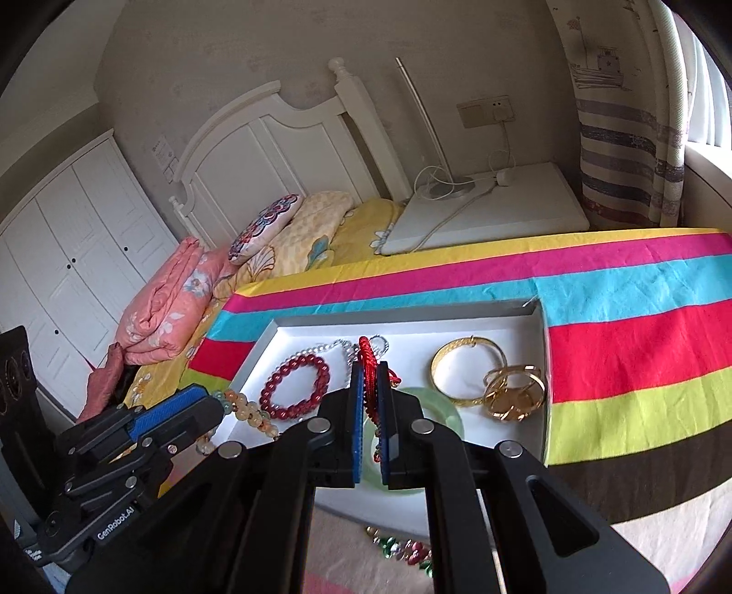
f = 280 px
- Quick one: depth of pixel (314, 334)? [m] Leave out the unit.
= 0.310
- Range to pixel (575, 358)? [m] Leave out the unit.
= 0.164
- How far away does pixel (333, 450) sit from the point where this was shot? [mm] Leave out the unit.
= 71
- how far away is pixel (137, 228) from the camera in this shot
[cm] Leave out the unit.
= 160.6
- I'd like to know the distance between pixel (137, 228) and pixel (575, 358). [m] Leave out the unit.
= 2.523
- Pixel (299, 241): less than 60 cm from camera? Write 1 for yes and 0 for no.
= 0
